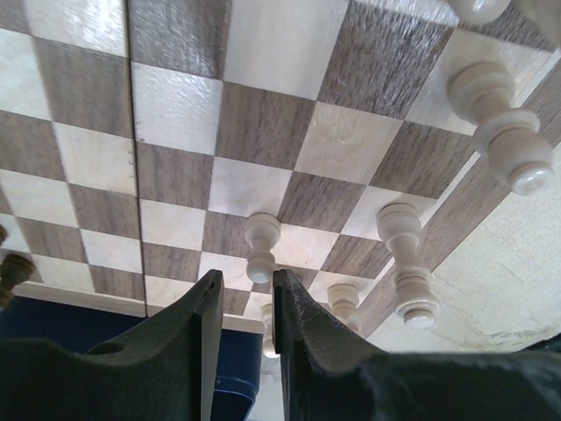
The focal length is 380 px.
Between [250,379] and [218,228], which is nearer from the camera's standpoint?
[218,228]

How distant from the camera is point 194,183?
0.489ft

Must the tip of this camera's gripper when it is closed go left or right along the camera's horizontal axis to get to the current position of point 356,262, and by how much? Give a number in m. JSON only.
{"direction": "right", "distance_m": 0.048}

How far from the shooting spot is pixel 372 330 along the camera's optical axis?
0.240 metres

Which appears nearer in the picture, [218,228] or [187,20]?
[187,20]

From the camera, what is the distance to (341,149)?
134 mm

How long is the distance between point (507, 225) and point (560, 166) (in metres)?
0.041

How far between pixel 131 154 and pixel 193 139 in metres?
0.026

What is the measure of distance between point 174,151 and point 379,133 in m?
0.073

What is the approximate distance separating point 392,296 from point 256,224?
0.096 meters

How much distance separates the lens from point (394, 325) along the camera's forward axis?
28.7cm

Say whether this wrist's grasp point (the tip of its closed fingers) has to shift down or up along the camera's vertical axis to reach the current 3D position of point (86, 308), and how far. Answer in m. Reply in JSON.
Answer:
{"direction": "down", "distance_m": 0.036}

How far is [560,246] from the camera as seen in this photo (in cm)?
20.8

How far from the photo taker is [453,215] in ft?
0.515

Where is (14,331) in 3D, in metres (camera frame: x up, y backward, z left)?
(-0.075, -0.227, 0.165)

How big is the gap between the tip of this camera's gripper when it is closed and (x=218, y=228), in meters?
0.033

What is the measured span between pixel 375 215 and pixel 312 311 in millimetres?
72

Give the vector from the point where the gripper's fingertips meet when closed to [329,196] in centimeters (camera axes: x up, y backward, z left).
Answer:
(3.2, -0.4, -3.0)

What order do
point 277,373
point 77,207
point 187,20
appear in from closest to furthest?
1. point 187,20
2. point 77,207
3. point 277,373

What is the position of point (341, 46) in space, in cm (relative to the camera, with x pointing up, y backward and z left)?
(4.6, -10.7, -1.7)

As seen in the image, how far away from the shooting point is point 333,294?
0.199 m

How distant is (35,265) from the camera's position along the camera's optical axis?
7.87 inches

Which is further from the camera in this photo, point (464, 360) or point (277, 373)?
point (277, 373)

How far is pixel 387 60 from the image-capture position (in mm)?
110

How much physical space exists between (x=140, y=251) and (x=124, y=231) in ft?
0.053

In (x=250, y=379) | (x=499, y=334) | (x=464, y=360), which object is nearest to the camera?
(x=464, y=360)

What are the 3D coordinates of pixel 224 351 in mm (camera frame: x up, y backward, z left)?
(-91, -241, 36)
